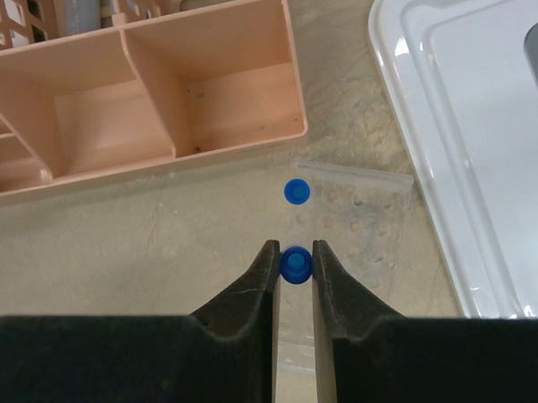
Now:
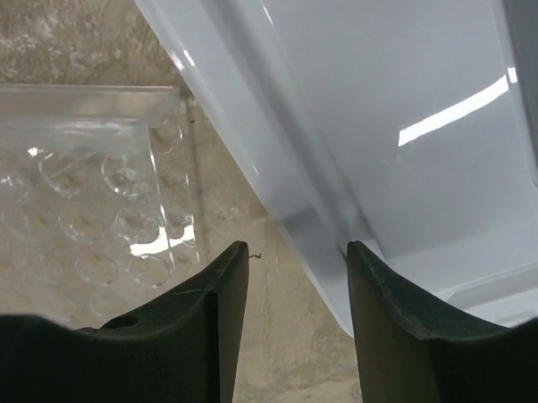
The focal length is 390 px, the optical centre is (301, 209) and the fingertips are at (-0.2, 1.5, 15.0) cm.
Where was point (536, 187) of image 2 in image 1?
out of view
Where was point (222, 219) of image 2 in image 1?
[410, 269]
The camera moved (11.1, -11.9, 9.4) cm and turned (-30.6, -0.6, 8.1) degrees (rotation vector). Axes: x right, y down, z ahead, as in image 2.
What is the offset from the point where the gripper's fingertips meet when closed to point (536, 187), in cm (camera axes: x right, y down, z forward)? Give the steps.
In image 1: out of view, so can't triangulate
Depth by eye ≈ 13.3 cm
Right of the camera = (x - centre x) × depth / focal length = (536 - 301) × 13.3 / 390 = 8.0 cm
Down from the camera = (y - centre y) × depth / focal length = (187 - 209) × 13.3 / 390 = -0.8 cm
Offset = (right, down, depth) - fingertips = (8.0, -0.8, 13.3) - (-0.2, 1.5, 15.0) = (8.2, -2.3, -1.7) cm
Between the fingers? no
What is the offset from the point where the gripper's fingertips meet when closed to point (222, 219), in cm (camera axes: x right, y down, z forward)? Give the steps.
In image 1: (410, 269)
Lens distortion: small
Without the rotation = (410, 269) rotated by (30.6, 0.6, -8.1) degrees = (415, 35)
Disparity in x = 415 - 222 = 193 px
Pixels from centre = 415 - 301 = 114 px
Depth = (focal length × move right - pixels from centre × move ahead) / disparity = (390 × 11.1 - 114 × 9.4) / 193 = (4329 - 1071.6) / 193 = 3257.4 / 193 = 16.9 cm
Right of the camera = (x - centre x) × depth / focal length = (222 - 301) × 16.9 / 390 = -3.4 cm
Down from the camera = (y - centre y) × depth / focal length = (219 - 209) × 16.9 / 390 = 0.4 cm
Offset = (right, down, depth) - fingertips = (-3.4, 0.4, 16.9) - (-0.2, 1.5, 15.0) = (-3.2, -1.1, 1.9) cm
Between the fingers? no
